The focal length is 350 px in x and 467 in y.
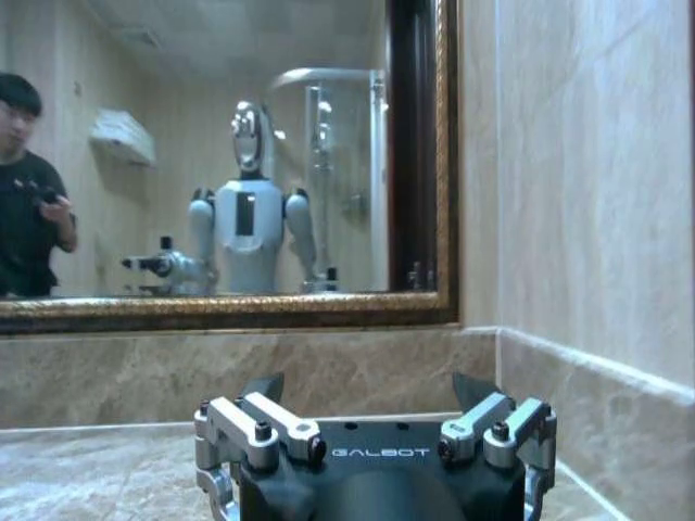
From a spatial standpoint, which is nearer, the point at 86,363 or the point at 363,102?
the point at 86,363

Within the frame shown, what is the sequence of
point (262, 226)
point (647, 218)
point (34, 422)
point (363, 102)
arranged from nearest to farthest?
1. point (647, 218)
2. point (34, 422)
3. point (262, 226)
4. point (363, 102)

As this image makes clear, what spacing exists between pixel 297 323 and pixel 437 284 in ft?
0.91

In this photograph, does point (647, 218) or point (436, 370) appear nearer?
point (647, 218)

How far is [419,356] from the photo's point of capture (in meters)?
0.70

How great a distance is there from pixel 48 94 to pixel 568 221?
2.56m

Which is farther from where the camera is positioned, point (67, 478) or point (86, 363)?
point (86, 363)

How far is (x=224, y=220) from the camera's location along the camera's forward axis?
1.47 m

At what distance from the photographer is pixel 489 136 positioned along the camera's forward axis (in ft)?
2.40

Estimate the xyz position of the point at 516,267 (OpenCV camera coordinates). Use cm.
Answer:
(31.2, -0.1, 66.3)

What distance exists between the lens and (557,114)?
54.0 centimetres

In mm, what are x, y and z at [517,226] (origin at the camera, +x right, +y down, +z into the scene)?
(312, -58, 660)

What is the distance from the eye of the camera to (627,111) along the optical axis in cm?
41.5

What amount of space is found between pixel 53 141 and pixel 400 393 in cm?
234.1

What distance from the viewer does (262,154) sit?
4.975 feet

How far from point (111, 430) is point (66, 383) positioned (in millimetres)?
109

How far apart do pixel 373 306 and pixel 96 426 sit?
54.8 centimetres

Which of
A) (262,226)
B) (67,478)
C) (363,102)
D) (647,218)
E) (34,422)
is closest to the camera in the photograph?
(647,218)

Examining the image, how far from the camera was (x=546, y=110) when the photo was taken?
0.57 m

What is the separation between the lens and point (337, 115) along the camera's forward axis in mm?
2496

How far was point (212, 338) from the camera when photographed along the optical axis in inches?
26.53

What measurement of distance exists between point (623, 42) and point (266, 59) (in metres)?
2.81

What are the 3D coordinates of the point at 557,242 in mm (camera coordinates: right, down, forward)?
(321, -29, 545)
